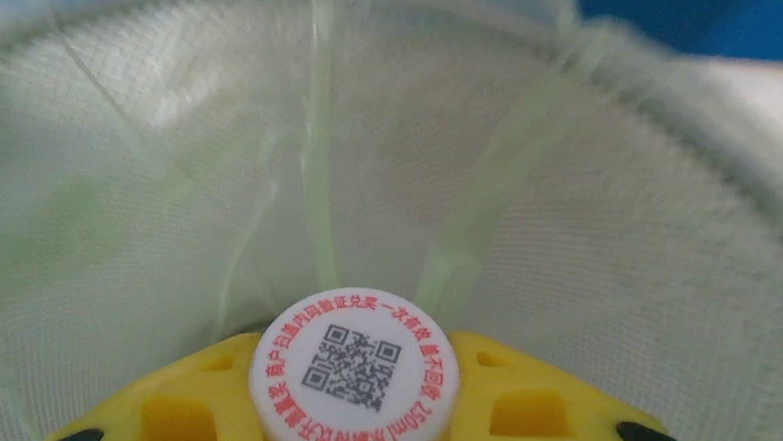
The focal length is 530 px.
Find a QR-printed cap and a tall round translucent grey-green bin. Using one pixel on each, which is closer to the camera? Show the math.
QR-printed cap: pixel (354, 371), depth ≈ 7.2 cm
Tall round translucent grey-green bin: pixel (230, 86), depth ≈ 17.2 cm
Comparison: 7.2 < 17.2
Answer: QR-printed cap
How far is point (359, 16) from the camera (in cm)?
15.3
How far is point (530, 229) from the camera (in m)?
0.174
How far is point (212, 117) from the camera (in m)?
0.182
